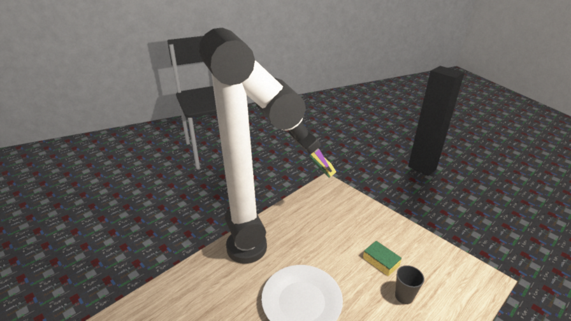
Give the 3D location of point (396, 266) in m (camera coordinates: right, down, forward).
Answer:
(0.363, 0.348, 1.213)

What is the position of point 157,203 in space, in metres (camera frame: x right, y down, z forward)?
(-0.845, 0.284, 2.446)

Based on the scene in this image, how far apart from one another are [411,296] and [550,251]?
1540 mm

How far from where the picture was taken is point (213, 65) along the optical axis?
0.845 m

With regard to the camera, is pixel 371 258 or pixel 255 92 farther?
pixel 371 258

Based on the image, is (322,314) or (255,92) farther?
(322,314)

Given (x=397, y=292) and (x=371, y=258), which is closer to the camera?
(x=397, y=292)

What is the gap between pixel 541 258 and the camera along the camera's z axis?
6.812ft

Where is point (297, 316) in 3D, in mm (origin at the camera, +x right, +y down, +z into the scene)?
(36, 457, 1081)

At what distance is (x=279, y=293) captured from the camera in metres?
1.143

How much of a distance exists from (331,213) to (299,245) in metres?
0.214

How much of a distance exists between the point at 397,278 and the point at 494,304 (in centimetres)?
32.0

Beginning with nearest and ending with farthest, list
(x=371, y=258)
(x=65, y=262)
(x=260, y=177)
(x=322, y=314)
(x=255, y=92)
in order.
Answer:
(x=255, y=92) < (x=322, y=314) < (x=371, y=258) < (x=65, y=262) < (x=260, y=177)

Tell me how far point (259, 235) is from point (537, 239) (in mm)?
1879

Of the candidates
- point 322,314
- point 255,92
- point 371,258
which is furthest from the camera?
point 371,258

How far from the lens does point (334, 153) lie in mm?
2945

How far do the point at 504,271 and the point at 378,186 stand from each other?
903 mm

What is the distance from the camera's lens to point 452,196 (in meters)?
2.516

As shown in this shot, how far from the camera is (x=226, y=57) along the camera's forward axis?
2.778ft

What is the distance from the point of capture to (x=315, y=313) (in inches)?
42.90

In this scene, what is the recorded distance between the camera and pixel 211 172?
273.4 centimetres

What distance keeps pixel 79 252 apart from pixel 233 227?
138.5 centimetres

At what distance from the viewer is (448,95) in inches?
92.40
